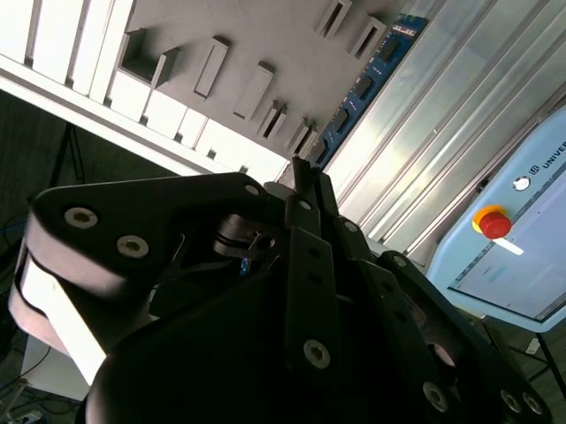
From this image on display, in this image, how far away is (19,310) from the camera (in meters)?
0.086

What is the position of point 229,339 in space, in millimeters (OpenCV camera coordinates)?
(-10, 25, 66)

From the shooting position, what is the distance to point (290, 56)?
33.0 cm

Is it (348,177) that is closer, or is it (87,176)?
(348,177)

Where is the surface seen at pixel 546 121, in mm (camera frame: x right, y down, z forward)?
(254, -85, 333)

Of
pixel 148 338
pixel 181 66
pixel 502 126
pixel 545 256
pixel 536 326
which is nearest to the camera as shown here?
pixel 148 338

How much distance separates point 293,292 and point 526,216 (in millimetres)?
408

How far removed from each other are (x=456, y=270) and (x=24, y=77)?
0.522 meters

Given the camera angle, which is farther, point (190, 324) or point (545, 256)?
point (545, 256)

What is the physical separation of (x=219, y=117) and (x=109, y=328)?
31.9 centimetres

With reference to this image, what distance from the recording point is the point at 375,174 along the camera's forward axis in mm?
399

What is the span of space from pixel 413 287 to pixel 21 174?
158.5 cm

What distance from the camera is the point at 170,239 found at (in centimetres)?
8.1

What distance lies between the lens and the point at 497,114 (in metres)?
0.360

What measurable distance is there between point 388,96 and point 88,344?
1.146 ft

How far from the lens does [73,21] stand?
12.71 inches

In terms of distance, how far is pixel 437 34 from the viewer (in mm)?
322

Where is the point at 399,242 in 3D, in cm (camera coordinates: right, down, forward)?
(15.0, 4.2, 44.7)

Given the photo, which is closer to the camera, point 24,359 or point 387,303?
point 387,303

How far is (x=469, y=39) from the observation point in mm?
323

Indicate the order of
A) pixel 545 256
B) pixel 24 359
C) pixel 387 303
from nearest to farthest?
pixel 387 303
pixel 545 256
pixel 24 359

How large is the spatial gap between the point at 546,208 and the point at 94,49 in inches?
19.60

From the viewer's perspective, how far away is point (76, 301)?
0.226 ft
